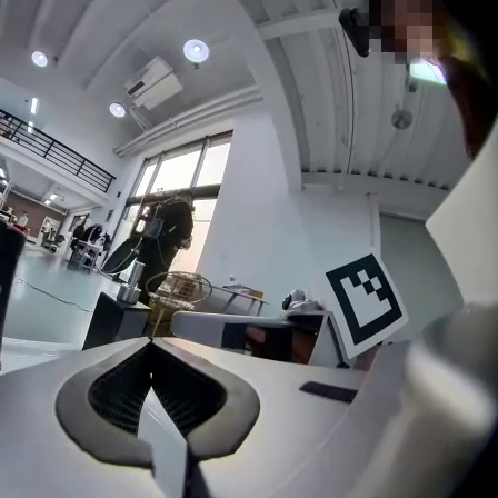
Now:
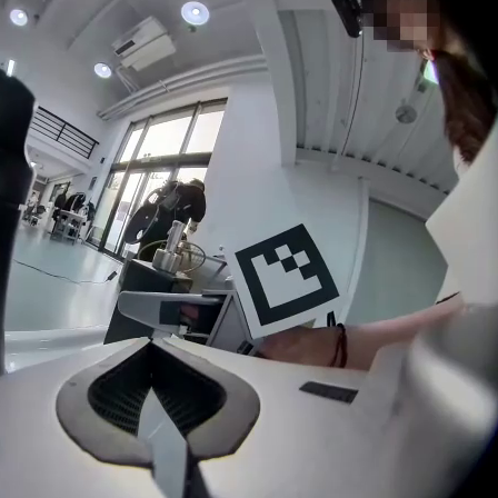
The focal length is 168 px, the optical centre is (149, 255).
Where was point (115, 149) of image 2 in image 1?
[130, 184]
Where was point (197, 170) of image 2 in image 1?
[207, 202]
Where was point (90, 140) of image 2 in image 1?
[107, 175]
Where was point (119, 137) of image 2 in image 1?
[134, 172]
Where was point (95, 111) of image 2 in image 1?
[111, 148]
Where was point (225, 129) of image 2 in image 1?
[232, 160]
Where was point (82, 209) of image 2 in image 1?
[99, 240]
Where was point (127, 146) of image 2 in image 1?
[141, 181]
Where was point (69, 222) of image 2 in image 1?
[86, 252]
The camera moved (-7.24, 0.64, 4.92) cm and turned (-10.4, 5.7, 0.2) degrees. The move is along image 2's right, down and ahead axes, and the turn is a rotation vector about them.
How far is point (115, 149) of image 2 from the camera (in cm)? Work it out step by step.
Same point in image 1: (130, 184)
Lens distortion: too large to triangulate
Depth by eye: about 475.0 cm
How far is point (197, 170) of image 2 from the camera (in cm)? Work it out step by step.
Same point in image 1: (207, 202)
Lens distortion: too large to triangulate
Depth by eye: about 309.2 cm
